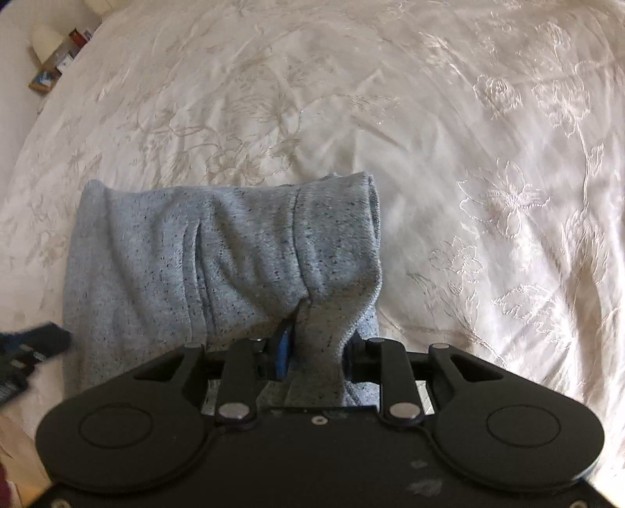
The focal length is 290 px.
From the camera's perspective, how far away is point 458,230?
153 millimetres

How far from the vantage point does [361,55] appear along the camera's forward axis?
20.2cm

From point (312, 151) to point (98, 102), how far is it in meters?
0.452

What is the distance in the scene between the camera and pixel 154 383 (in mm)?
61

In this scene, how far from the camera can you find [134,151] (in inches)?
9.68

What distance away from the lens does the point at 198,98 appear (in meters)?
0.242

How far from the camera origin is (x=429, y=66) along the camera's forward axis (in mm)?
182

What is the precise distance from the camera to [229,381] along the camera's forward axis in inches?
2.68

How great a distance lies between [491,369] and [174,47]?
50.0cm

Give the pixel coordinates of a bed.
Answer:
(488,156)

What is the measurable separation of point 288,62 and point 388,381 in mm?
268

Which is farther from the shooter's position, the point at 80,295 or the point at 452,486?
the point at 80,295

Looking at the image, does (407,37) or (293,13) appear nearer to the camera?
(407,37)

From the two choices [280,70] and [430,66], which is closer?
[430,66]

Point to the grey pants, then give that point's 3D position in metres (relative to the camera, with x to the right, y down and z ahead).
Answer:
(218, 254), at (-0.050, -0.003, 0.146)

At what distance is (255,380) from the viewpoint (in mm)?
69

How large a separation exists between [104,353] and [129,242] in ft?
0.263

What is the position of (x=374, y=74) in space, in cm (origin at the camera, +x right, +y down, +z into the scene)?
(4.8, -14.8, 19.3)

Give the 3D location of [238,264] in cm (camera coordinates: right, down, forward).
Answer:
(-3.7, 0.2, 14.1)
